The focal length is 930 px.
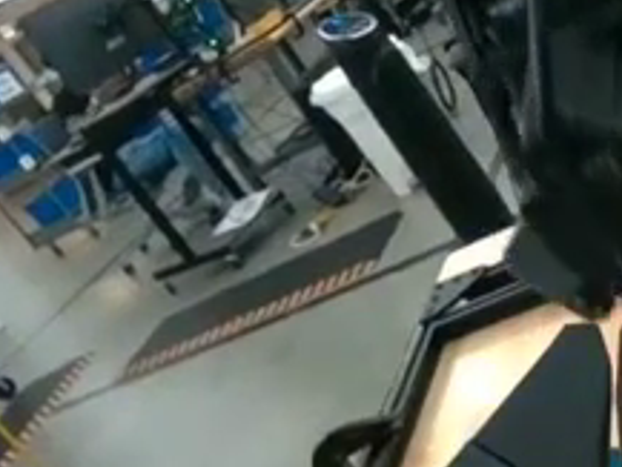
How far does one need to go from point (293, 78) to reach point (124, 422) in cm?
202.5

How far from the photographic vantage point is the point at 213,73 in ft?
15.421

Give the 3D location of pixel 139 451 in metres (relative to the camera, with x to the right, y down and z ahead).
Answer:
(-0.570, 0.755, 3.476)

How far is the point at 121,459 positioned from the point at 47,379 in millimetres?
1548

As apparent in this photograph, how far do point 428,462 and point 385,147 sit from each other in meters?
3.204

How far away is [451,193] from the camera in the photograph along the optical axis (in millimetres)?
2101

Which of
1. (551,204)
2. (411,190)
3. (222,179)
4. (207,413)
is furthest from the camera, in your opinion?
(222,179)

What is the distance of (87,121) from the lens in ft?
14.915

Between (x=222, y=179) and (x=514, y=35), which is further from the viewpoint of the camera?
(x=222, y=179)

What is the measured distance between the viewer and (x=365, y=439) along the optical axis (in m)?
0.721

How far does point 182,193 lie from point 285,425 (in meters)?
2.576

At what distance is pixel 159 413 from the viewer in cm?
365.3

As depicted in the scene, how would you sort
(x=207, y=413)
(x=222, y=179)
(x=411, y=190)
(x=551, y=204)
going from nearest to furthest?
1. (x=551, y=204)
2. (x=207, y=413)
3. (x=411, y=190)
4. (x=222, y=179)

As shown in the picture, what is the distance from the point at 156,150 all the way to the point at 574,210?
4.937 metres

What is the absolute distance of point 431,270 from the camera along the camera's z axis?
320.7cm

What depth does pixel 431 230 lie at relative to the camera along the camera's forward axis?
351.7 cm

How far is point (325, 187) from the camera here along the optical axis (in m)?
4.686

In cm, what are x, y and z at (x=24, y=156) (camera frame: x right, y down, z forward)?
(-162.8, -46.3, 596.0)

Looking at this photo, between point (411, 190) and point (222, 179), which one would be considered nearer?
point (411, 190)

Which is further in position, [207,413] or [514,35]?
[207,413]

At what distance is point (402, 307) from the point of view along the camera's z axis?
10.199 feet

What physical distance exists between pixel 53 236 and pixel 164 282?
1194mm

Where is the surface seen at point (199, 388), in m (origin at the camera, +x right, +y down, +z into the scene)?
(-0.387, 0.569, 3.632)
